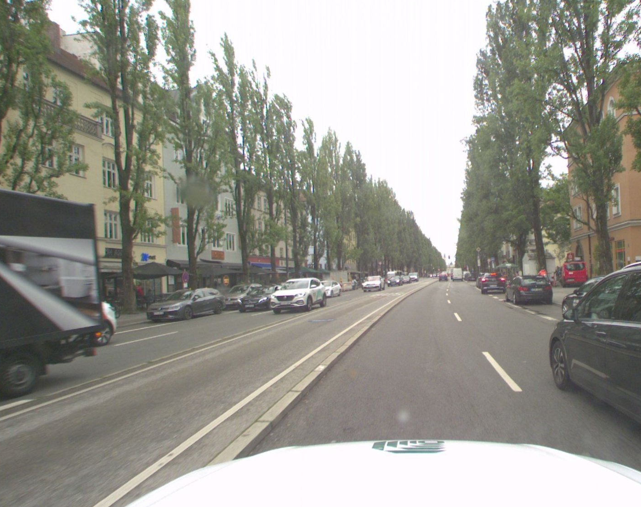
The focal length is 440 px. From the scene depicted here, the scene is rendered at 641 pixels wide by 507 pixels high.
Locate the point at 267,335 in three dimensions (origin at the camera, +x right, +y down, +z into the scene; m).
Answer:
(-1.30, 2.18, 12.20)

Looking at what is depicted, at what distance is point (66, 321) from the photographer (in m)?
8.63

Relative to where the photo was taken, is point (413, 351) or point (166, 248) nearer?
point (413, 351)

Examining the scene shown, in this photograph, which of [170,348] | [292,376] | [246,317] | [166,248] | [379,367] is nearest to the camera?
[292,376]

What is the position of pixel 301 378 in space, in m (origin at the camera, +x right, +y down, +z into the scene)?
(-0.21, 1.72, 6.24)

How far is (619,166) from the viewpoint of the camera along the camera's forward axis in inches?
844

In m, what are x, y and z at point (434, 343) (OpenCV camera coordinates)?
(2.52, 1.95, 9.29)

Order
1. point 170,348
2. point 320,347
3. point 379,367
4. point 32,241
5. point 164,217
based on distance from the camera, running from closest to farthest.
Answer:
point 379,367
point 32,241
point 320,347
point 170,348
point 164,217

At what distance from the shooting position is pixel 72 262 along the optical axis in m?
8.86

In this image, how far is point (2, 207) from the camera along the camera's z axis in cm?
774

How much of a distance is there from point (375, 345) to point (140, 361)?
5075mm

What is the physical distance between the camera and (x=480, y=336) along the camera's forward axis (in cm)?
1012

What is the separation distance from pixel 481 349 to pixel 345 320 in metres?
6.50

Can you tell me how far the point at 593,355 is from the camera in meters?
4.12

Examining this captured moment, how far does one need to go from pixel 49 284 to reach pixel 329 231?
173ft

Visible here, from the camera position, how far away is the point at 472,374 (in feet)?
20.6

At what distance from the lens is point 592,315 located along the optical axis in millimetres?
4386

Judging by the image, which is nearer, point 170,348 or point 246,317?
point 170,348

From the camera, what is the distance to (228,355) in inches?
365

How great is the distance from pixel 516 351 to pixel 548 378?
2.11 meters

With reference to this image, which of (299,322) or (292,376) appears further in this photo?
(299,322)

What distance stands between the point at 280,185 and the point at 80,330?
3985 centimetres

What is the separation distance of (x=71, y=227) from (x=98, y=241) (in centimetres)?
61
